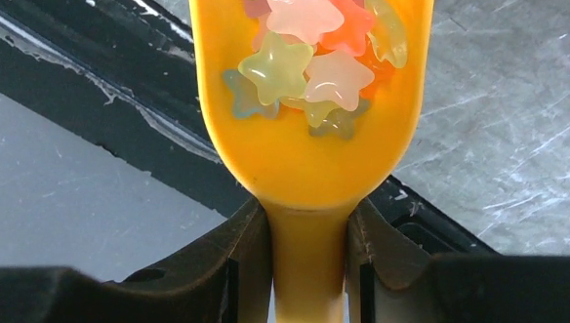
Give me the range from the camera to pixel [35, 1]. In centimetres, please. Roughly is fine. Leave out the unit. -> 24
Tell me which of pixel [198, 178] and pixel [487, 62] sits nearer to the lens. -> pixel [487, 62]
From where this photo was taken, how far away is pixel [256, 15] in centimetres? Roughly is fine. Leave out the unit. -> 11
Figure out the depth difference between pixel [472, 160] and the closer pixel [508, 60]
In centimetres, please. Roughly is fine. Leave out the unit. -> 5
